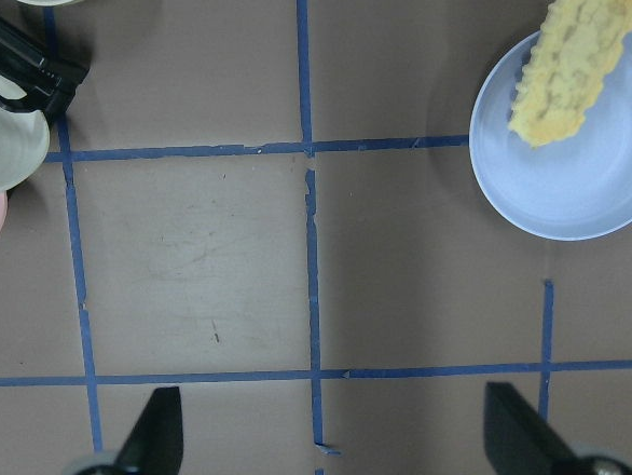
> Is the separation between the plate at (565, 189) and the tool tip below 500 mm?
yes
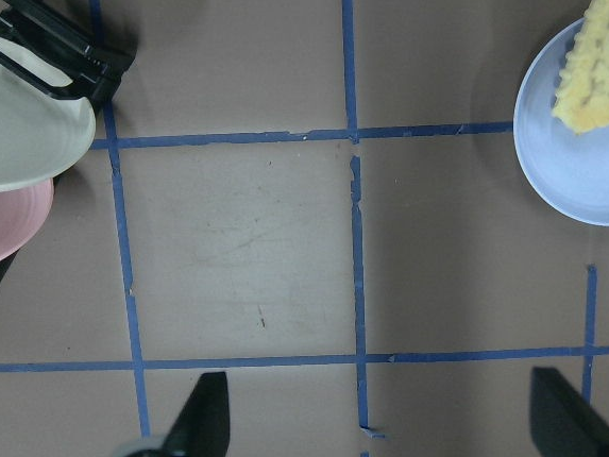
> Is the separation between the plate at (608, 175) and the tool tip below 260 mm?
no
